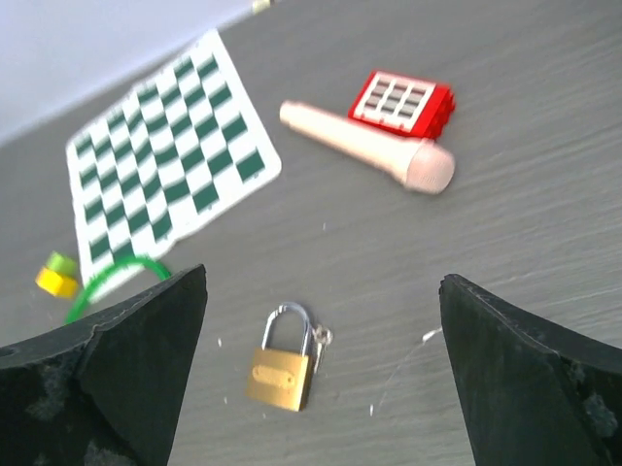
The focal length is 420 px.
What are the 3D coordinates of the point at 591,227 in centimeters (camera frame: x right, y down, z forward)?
(24.3, -0.5, 35.2)

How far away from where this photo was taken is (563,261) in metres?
0.352

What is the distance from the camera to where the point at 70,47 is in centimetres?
72.4

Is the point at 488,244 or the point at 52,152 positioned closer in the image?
the point at 488,244

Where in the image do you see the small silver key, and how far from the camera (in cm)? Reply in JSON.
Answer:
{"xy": [321, 336], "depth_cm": 42.2}

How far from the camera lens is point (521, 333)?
0.088 m

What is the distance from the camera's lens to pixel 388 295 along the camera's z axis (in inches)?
16.09

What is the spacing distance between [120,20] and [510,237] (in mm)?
681

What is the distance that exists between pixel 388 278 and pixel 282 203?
6.43 inches

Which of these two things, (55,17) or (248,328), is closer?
(248,328)

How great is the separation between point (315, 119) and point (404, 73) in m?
0.123

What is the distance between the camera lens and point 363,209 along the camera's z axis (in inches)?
17.89

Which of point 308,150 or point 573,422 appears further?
point 308,150

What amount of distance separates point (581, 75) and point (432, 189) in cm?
18.9

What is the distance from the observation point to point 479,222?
395mm

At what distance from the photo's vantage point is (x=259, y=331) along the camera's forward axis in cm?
45.5

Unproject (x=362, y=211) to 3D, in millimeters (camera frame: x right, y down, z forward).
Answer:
(56, -24, 455)

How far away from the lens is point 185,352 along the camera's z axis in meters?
0.132
